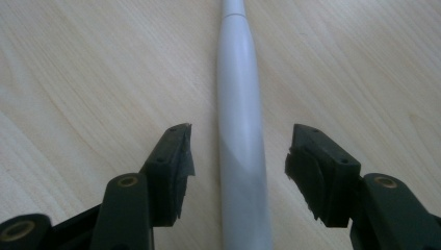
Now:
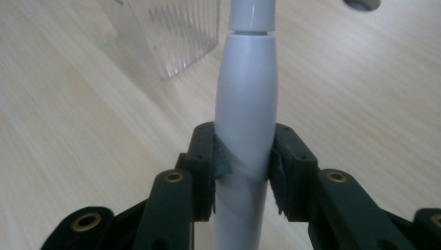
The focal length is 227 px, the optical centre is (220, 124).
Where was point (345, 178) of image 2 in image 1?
on the gripper
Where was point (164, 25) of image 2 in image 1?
out of view
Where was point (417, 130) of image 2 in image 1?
out of view
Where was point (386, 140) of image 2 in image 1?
out of view
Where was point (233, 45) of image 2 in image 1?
moved
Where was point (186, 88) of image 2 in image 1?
out of view
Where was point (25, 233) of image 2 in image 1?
[44, 87]
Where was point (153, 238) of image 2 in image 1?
on the gripper
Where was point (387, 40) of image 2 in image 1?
out of view
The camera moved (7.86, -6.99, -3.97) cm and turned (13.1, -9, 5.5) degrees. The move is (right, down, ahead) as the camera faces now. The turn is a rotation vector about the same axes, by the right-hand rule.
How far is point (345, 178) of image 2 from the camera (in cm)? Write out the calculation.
Match in image 1: it moves with the camera, so can't triangulate
Estimated depth ≈ 6.8 cm
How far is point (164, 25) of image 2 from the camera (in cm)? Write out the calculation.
Match in image 1: out of view, so can't triangulate
Estimated depth ≈ 18.5 cm
